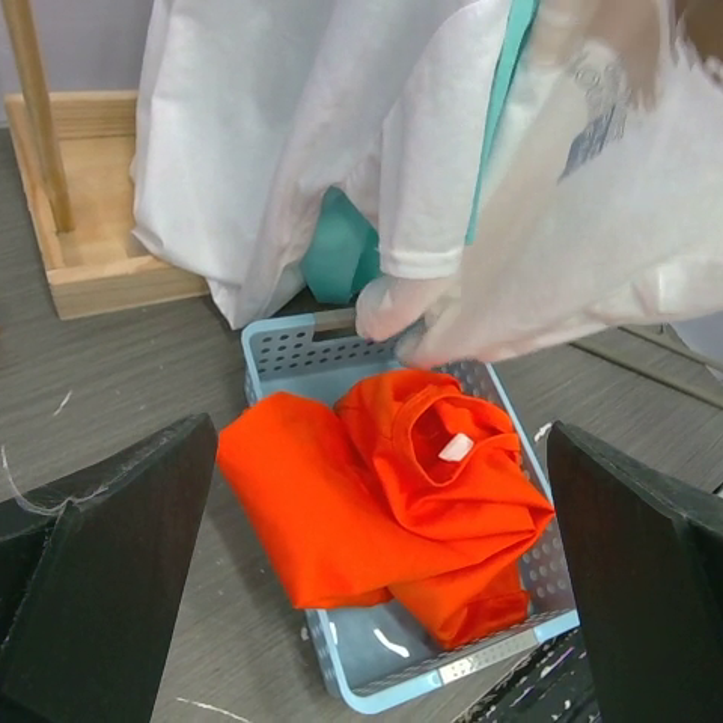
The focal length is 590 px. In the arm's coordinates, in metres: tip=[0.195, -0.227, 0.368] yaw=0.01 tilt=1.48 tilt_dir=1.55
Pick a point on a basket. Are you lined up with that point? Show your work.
Basket: pixel (380, 661)
Going straight down, the gripper lands at: (245, 643)
Error right in the image ≈ 0.102 m
Error up in the image ≈ -0.008 m
Image right, in the arm's axes = (cos(yaw), sin(yaw)) = (cos(0.01), sin(0.01)) = (1.000, 0.010)
Image up, in the arm's axes = (-sin(yaw), cos(yaw)) = (-0.010, 1.000)
Move = error right * image right + error up * image up = 0.102 * (1.000, 0.010) + (-0.008) * (-0.010, 1.000) = (0.102, -0.007) m
New position = tip + move = (0.195, -0.227) + (0.102, -0.007) = (0.297, -0.234) m
Length of the move = sqrt(0.102^2 + (-0.007)^2) = 0.102 m
Lined up (within 0.02 m)? 0.102 >= 0.02, so no
